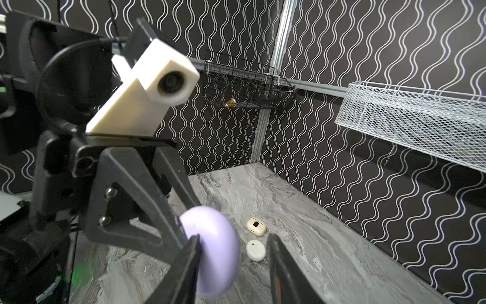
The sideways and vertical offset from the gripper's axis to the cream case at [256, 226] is 7 cm to the right and 32 cm down.
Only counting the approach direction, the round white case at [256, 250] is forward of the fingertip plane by 20 cm.
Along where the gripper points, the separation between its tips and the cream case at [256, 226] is 27 cm.
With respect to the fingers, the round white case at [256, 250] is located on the right.
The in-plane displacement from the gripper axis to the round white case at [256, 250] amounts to 6 cm to the right and 31 cm down.
